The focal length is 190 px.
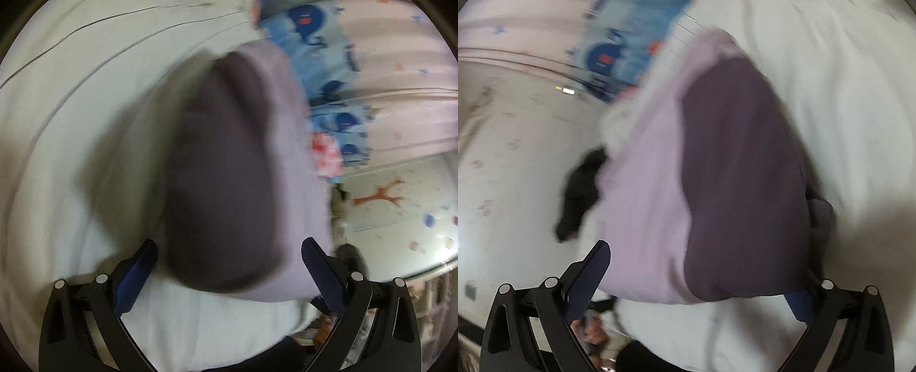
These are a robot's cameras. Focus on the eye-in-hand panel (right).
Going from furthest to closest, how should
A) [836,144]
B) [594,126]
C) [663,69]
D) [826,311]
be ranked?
1. [594,126]
2. [663,69]
3. [836,144]
4. [826,311]

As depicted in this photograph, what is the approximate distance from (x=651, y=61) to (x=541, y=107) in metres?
1.127

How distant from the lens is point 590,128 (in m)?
1.473

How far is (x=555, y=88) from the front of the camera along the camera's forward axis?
111.5cm

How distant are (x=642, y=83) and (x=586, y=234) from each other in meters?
0.846

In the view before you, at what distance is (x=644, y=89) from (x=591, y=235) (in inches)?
29.38

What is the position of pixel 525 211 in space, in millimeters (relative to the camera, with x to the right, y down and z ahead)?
(-1058, 155, 928)

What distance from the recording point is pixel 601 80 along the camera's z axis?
1023 mm

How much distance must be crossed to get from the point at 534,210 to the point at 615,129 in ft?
2.508

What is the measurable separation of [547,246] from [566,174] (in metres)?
0.538

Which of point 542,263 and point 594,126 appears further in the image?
point 594,126

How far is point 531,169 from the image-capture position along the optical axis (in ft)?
3.461

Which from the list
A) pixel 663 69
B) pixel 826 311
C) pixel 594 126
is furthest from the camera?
pixel 594 126

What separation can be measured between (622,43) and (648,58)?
17.9 cm

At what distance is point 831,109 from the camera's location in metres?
0.115

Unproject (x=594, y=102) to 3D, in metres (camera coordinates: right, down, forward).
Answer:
(-0.719, -0.658, 1.279)

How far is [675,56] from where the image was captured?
642 mm

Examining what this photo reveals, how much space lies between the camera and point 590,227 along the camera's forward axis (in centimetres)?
80.3

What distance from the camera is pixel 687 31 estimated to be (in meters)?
0.548

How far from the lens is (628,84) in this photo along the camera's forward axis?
1044mm

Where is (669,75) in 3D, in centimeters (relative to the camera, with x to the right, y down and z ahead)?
(-6.8, -42.5, 65.9)

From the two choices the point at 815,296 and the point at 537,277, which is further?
the point at 537,277
